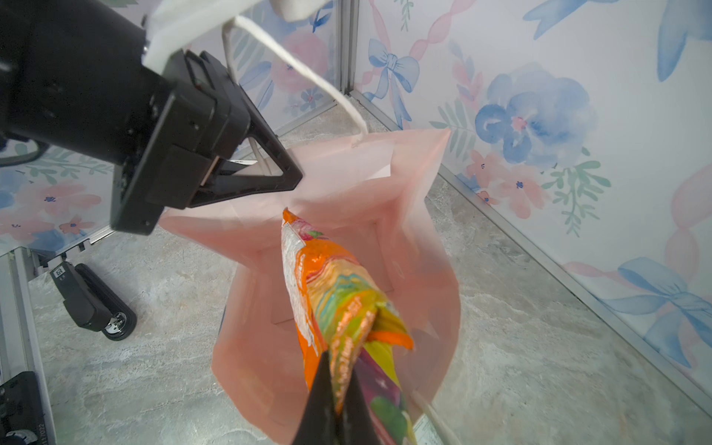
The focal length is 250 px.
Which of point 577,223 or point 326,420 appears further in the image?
point 577,223

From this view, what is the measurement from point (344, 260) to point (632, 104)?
1.308 ft

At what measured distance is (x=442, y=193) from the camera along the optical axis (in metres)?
0.488

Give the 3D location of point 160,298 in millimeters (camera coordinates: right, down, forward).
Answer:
(-284, 115, 404)

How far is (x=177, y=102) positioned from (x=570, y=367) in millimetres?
533

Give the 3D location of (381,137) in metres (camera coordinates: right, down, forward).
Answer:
(0.034, -0.060, 0.189)

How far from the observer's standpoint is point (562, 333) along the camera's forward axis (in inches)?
14.93

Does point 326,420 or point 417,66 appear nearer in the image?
point 326,420

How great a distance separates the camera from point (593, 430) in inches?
12.97

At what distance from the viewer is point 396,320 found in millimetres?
88

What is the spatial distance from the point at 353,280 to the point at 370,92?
613 mm

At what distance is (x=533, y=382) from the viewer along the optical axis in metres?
0.352

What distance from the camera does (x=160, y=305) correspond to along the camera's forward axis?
0.399 meters

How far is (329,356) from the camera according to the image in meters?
0.080

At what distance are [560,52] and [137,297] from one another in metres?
0.678

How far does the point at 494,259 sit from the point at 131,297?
606 mm

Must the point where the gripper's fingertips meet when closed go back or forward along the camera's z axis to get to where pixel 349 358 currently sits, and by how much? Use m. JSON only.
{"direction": "back", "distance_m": 0.019}

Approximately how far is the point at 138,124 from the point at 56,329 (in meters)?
0.489

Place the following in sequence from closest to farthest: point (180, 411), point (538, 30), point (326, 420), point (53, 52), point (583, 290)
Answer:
point (326, 420)
point (53, 52)
point (538, 30)
point (180, 411)
point (583, 290)

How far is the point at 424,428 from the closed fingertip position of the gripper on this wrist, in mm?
330

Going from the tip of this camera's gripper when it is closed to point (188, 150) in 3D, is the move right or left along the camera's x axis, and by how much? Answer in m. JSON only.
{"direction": "left", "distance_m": 0.055}

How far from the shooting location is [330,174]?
20.2cm

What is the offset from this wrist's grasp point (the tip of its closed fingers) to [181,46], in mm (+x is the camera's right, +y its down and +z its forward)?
(-59, -115, 3)

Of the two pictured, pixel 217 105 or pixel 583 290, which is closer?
pixel 217 105

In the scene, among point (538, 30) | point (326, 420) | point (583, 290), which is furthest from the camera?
point (583, 290)

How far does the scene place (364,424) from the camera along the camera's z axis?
0.057 metres

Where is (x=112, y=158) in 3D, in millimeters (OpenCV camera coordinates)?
(-96, -26, 108)
